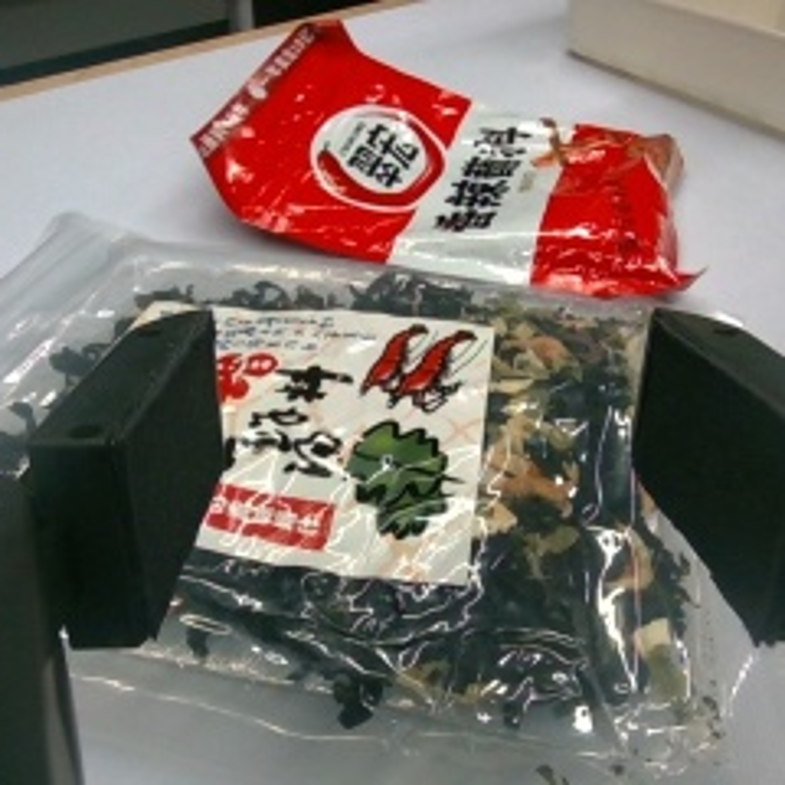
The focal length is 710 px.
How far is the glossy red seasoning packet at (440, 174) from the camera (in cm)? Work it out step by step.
True span ≈ 20.9 cm
Endpoints: (230, 101), (675, 257)
Span in the image = √((675 − 230)² + (257 − 101)²) = 472 px
Depth = focal length × true span / span in the image = 710 × 20.9 / 472 = 31.4 cm
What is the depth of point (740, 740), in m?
0.15
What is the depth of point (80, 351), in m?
0.23
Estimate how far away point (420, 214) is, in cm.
31.6
